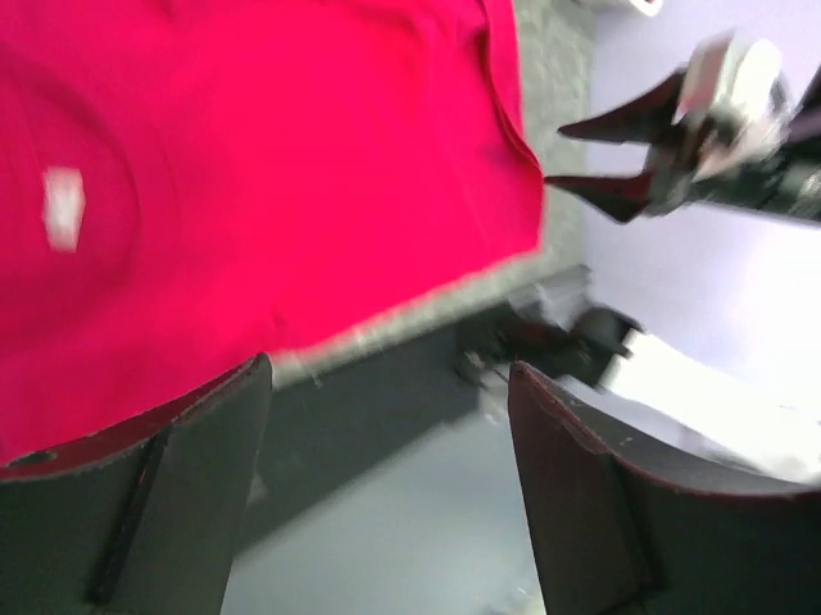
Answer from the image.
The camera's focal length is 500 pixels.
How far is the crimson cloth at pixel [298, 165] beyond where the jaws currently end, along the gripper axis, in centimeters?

To be level with the crimson cloth at pixel [298, 165], the gripper must still advance 21 centimeters.

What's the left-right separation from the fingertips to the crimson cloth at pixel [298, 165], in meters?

The TCP must translate sideways to align with the crimson cloth at pixel [298, 165], by 0.07 meters left.

